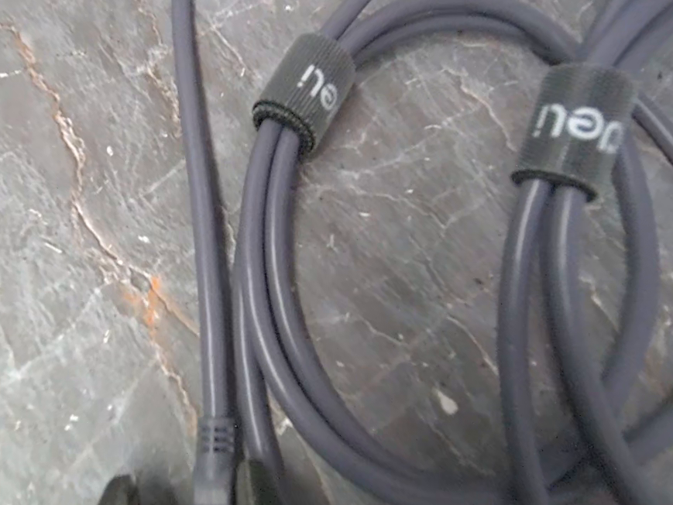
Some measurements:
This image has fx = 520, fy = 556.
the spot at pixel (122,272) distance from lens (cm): 10.8
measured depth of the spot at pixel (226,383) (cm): 10.7
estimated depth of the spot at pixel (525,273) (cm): 11.4
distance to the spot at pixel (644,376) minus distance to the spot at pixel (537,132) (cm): 2.9
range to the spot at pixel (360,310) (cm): 12.4
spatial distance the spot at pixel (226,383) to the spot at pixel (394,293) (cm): 4.3
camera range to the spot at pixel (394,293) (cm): 12.8
